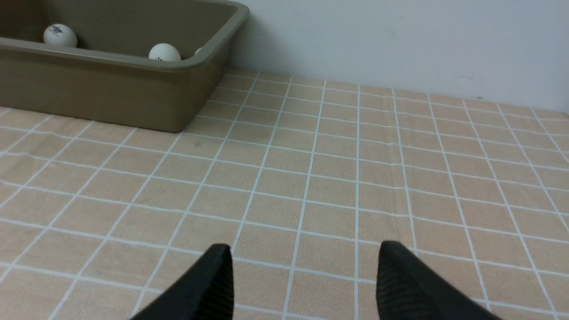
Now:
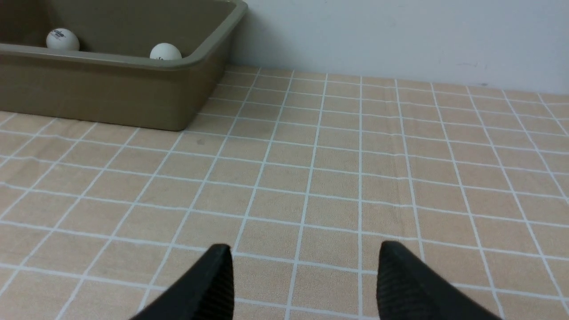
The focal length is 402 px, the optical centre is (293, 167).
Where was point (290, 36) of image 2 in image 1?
[290, 42]
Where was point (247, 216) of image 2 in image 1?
[244, 220]
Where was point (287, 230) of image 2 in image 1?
[284, 236]
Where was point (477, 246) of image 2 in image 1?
[472, 258]
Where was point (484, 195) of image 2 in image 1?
[479, 207]
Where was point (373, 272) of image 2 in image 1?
[370, 281]
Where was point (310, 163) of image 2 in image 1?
[307, 170]
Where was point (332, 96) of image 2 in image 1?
[330, 103]
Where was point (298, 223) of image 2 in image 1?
[295, 229]
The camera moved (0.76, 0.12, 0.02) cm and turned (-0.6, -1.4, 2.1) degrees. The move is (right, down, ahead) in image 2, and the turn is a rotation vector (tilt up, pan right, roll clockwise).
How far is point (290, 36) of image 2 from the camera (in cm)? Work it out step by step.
Match in image 1: (290, 42)
Lens distortion: small
Without the rotation = (290, 42) rotated by (0.6, 1.4, -2.1) degrees = (295, 37)
Disparity in x = 295 − 290 = 5 px, too small to triangulate
Depth ≈ 55.6 cm
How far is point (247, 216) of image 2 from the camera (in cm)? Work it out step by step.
Match in image 1: (244, 220)
Lens distortion: small
Without the rotation = (244, 220) rotated by (0.6, 1.4, -2.1) degrees = (256, 217)
Disparity in x = 256 − 247 = 9 px, too small to triangulate
Depth ≈ 33.9 cm
